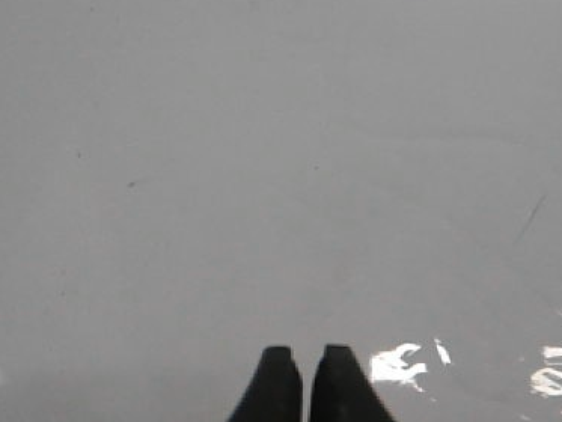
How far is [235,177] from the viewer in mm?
206

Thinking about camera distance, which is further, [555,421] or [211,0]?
[211,0]

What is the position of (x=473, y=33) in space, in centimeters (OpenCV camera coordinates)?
(5.6, -5.1, 21.1)

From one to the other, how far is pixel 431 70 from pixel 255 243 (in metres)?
0.070

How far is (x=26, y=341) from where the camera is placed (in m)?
0.199

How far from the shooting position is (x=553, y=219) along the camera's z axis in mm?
198

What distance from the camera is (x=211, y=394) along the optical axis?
0.193 meters

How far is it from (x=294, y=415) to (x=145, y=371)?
0.367ft

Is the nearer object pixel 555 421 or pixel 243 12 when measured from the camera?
pixel 555 421

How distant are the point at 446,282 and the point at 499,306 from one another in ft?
0.048

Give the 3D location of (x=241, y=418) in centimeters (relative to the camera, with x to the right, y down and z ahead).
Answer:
(-0.5, 2.5, 9.0)

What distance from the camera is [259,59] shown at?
0.213 metres

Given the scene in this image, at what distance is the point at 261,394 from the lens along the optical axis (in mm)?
95

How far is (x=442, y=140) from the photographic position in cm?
20.4

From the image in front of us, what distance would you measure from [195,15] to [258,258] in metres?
0.075

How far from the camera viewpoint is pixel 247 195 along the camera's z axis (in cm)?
20.4

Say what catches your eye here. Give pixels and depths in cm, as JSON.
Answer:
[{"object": "board", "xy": [202, 128], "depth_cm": 20.9}]
